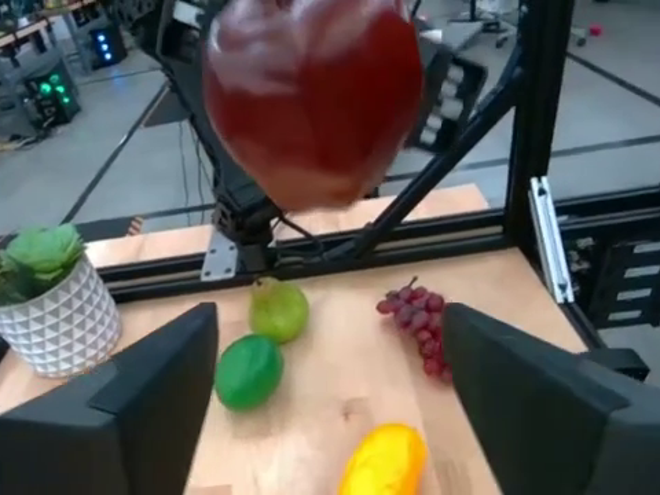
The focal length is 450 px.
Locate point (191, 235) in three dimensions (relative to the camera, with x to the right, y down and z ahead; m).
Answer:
(-0.236, -0.020, 0.742)

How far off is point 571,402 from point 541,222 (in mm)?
542

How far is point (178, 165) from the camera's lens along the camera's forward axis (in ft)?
10.060

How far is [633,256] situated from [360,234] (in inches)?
14.48

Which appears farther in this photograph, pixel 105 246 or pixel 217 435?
pixel 105 246

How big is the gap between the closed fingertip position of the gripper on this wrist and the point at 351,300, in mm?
476

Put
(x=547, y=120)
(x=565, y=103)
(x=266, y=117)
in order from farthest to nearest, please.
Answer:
(x=565, y=103)
(x=547, y=120)
(x=266, y=117)

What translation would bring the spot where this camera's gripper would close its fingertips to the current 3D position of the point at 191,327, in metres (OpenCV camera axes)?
(-0.028, -0.004, -0.022)

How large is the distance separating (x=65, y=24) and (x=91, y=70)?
1.835 feet

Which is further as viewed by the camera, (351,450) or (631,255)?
(631,255)

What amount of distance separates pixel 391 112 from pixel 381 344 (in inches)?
16.03

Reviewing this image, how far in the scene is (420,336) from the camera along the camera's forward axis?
48.4cm

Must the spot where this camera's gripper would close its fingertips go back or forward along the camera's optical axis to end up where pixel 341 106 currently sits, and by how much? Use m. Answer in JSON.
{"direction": "forward", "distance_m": 0.025}

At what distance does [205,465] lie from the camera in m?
0.423

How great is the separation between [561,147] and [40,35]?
4.918 metres

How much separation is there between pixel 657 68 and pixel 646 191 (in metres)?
3.443

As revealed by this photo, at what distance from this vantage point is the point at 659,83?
3.109 metres

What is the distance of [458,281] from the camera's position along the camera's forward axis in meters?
0.588

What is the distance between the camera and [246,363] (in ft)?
1.457

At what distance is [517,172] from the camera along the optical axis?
567 mm

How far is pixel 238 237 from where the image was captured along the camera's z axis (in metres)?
0.614

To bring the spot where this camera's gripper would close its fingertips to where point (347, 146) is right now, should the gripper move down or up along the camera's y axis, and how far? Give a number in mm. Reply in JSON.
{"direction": "up", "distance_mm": 52}

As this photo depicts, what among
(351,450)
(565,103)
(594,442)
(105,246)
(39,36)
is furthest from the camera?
(39,36)

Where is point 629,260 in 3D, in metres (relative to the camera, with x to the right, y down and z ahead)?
(0.404, 0.018, 0.637)

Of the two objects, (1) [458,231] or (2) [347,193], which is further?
(1) [458,231]

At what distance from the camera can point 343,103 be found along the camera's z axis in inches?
5.31

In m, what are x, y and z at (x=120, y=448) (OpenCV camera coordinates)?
(-0.028, 0.027, 0.056)
